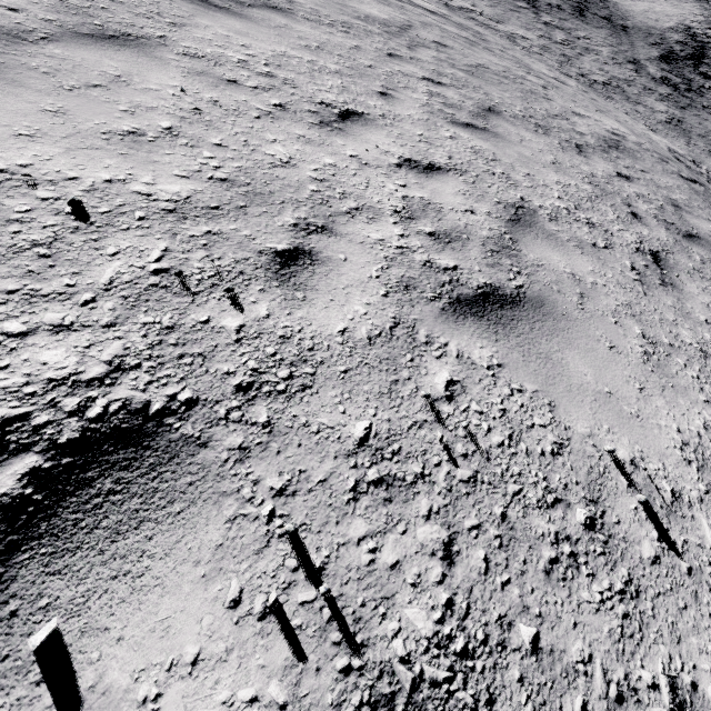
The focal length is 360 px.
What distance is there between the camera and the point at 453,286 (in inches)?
95.3

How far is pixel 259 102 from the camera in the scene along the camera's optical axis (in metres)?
3.32

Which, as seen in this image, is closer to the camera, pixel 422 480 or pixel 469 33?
pixel 422 480

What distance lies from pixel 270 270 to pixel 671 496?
8.15 feet

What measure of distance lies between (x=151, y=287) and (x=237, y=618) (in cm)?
130

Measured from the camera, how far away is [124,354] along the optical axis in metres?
1.31

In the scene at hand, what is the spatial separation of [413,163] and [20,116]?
3.03 meters

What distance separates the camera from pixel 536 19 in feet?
98.6

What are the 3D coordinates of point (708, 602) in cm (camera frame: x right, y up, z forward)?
(157, -110, 158)

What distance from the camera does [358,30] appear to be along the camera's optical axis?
706 cm

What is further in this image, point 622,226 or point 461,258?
point 622,226

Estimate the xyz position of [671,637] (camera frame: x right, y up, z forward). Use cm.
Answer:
(125, -112, 141)

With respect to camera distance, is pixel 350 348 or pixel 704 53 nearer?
pixel 350 348

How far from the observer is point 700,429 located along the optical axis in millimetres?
2479

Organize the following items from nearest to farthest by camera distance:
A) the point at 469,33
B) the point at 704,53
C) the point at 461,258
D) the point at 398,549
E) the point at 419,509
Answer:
the point at 398,549, the point at 419,509, the point at 461,258, the point at 469,33, the point at 704,53

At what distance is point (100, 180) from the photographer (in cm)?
191

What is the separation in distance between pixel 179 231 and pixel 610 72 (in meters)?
41.0

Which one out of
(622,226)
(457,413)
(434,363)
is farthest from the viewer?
(622,226)

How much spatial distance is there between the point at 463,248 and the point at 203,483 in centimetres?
252

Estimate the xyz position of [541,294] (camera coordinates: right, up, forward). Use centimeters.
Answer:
(147, 48, 282)

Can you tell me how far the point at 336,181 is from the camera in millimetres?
2848

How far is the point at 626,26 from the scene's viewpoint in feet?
135

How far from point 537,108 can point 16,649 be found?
1089cm
